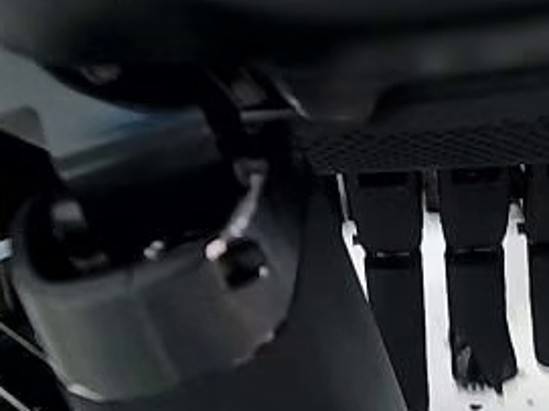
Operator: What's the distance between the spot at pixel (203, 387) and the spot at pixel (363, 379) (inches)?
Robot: About 0.7 inches
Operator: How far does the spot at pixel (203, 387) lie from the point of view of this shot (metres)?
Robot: About 0.057 metres
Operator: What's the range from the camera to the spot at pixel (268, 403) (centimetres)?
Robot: About 5.9 centimetres
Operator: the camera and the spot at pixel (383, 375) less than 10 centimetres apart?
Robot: Yes
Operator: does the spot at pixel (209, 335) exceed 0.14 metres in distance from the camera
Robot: No
